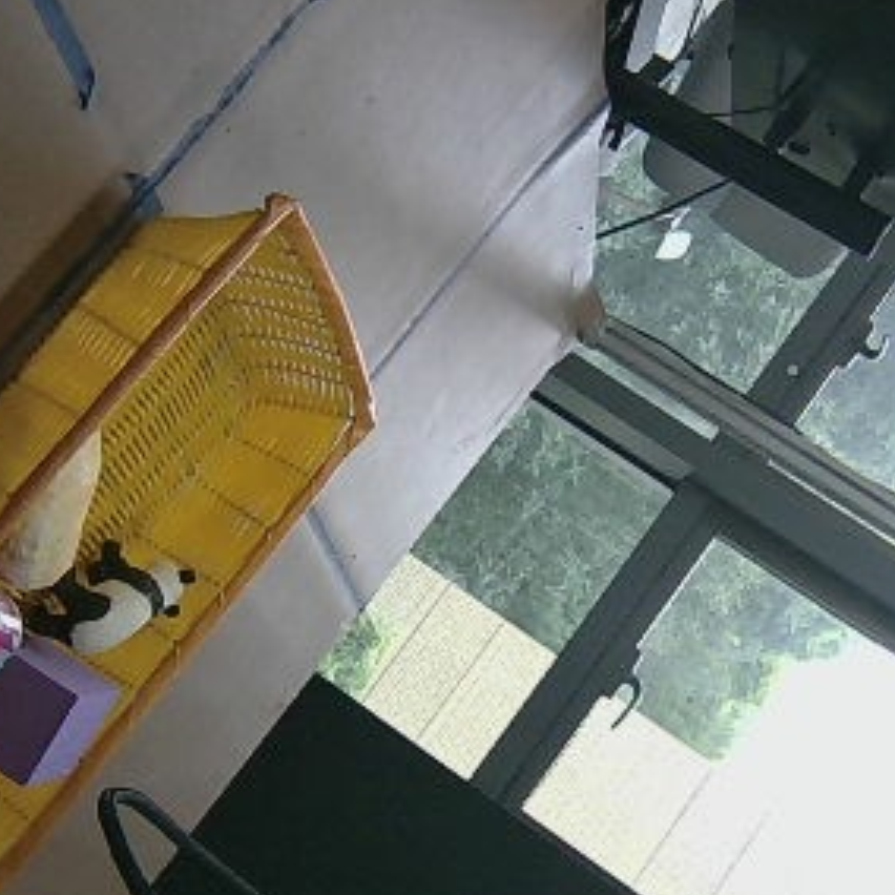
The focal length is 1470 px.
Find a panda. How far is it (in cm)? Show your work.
Position in the image: (105, 603)
Edges: (58, 641), (164, 561)
Size in pixels = sqrt((164 - 58)^2 + (641 - 561)^2) = 133 px
True size: about 8.0 cm
Depth = focal length * true size / size in pixels = 1470 * 8.0 / 133 = 88.4 cm
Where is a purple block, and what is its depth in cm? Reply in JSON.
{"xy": [26, 716], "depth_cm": 80.8}
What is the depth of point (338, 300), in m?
0.785
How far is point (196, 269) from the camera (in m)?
0.681
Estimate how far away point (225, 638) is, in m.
1.182
